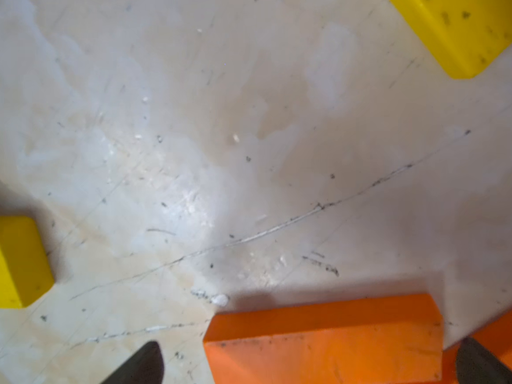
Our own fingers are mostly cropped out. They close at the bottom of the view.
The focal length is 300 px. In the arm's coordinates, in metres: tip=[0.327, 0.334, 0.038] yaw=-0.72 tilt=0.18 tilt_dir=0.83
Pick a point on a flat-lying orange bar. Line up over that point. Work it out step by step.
Flat-lying orange bar: at (368, 341)
Going straight down, the gripper lands at: (301, 323)
Gap right in the image ≈ 0.025 m
Gap up in the image ≈ -0.004 m
Image right, in the arm's axes = (cos(yaw), sin(yaw)) = (cos(-0.72), sin(-0.72)) = (0.752, -0.659)
Image up, in the arm's axes = (-sin(yaw), cos(yaw)) = (0.659, 0.752)
Move = gap right × image right + gap up × image up = 0.025 × (0.752, -0.659) + (-0.004) × (0.659, 0.752) = (0.016, -0.019) m
New position = tip + move = (0.327, 0.334) + (0.016, -0.019) = (0.343, 0.315) m
Length of the move = √(0.016² + (-0.019)²) = 0.025 m
Lined up before the move (within 0.02 m)? 0.025 ≥ 0.02, so no
